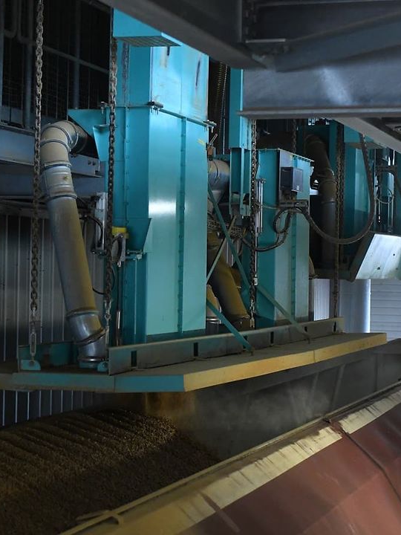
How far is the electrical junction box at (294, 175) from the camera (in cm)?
787.1
